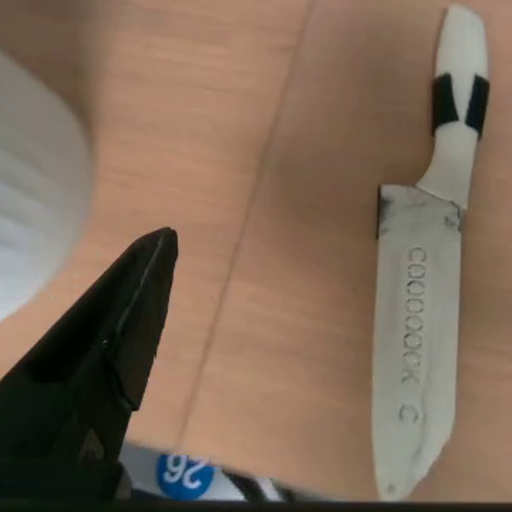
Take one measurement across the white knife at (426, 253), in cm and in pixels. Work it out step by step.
True size: about 4.4 cm
Edge pixels: (378, 248), (460, 257)
Size in the image = sqrt((460 - 378)^2 + (257 - 248)^2) = 82 px
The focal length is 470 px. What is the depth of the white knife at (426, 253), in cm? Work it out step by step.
Depth = focal length * true size / size in the image = 470 * 4.4 / 82 = 25.2 cm
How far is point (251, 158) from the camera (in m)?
0.27
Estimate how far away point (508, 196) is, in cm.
25.5
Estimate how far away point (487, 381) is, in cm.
23.2
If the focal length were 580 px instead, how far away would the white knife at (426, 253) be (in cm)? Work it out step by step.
Depth = focal length * true size / size in the image = 580 * 4.4 / 82 = 31.1 cm
